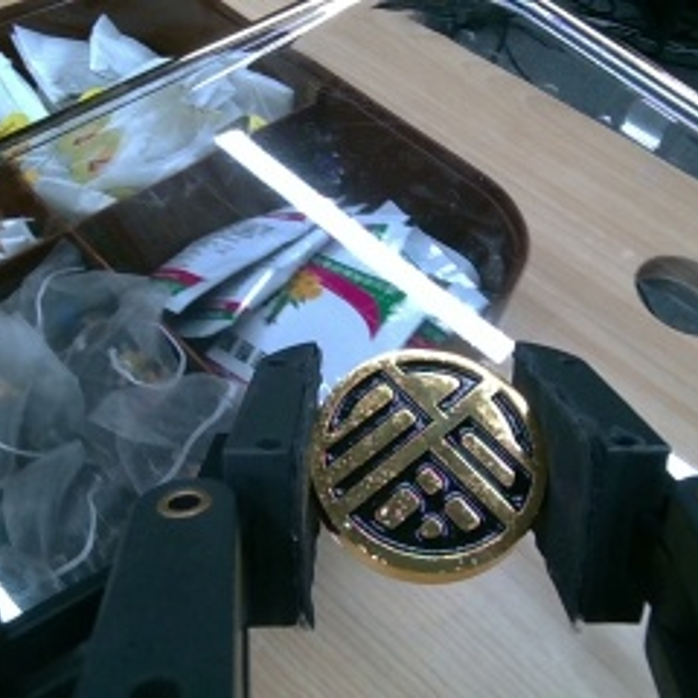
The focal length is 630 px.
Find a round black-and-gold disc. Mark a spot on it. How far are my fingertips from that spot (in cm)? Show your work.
Where the fingertips would meet: pixel (412, 385), depth ≈ 11.2 cm
Round black-and-gold disc: pixel (426, 466), depth ≈ 8.5 cm
Ahead = object depth - fingertip depth = 8.5 - 11.2 = -2.7 cm
Right of the fingertips ≈ 0.0 cm
Down from the fingertips ≈ 0.9 cm
Total distance = √(ahead² + right² + down²) = √((-2.7)² + 0.0² + 0.9²) = 2.8 cm
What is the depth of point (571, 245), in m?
0.315
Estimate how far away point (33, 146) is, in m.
0.247
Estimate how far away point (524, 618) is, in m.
0.213
